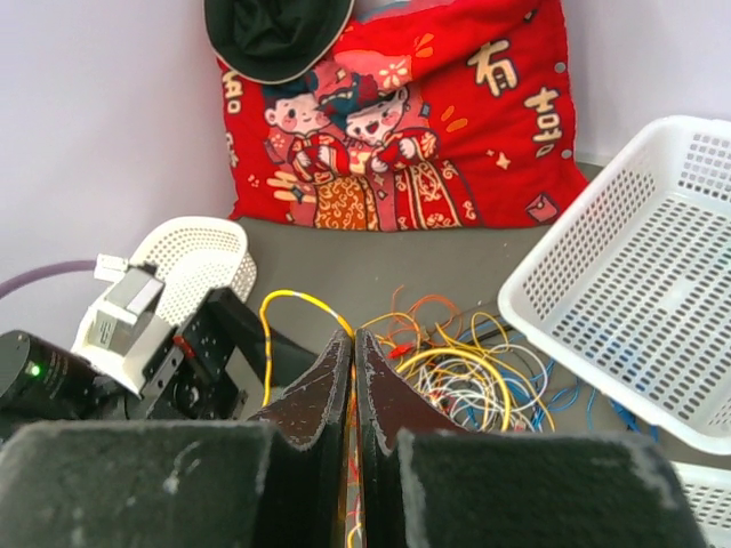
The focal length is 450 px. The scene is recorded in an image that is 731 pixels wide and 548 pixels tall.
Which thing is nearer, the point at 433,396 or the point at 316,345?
the point at 433,396

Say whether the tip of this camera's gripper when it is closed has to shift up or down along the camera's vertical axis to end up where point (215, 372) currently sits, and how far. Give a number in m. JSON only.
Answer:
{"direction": "down", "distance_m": 0.051}

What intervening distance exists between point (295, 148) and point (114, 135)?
301 mm

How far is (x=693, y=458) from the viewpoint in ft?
1.544

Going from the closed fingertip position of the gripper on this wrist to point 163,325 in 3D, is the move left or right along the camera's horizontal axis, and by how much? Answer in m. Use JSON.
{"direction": "left", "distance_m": 0.132}

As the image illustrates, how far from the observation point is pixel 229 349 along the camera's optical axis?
1.168 ft

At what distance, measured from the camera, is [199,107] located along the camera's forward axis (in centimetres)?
84.1

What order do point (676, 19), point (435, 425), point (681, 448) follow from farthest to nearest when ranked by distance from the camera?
point (676, 19) → point (681, 448) → point (435, 425)

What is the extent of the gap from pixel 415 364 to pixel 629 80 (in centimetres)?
50.0

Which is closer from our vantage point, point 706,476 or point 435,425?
point 435,425

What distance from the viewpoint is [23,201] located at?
0.664 m

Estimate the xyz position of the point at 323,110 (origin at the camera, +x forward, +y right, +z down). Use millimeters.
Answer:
(694, -65, -261)

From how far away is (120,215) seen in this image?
0.789 m

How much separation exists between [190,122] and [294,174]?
239 millimetres

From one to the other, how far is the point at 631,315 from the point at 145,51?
0.831m

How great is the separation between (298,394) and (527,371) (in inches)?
21.25

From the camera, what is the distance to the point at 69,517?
29mm

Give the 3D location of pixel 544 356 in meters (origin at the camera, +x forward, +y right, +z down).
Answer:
(0.576, 0.231, 0.102)

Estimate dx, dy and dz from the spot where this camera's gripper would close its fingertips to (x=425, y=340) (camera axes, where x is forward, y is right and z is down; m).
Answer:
(0.485, 0.089, 0.069)

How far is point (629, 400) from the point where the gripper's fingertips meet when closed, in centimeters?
38.3

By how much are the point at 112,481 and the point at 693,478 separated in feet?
1.604

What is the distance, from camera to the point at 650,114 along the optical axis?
2.111 feet

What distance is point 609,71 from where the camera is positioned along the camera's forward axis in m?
0.626

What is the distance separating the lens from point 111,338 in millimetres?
273

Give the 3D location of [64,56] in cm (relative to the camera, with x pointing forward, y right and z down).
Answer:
(64.7, -44.0, -32.4)

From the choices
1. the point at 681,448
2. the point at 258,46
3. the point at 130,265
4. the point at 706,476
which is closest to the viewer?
the point at 130,265

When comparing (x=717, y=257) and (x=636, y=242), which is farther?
(x=636, y=242)
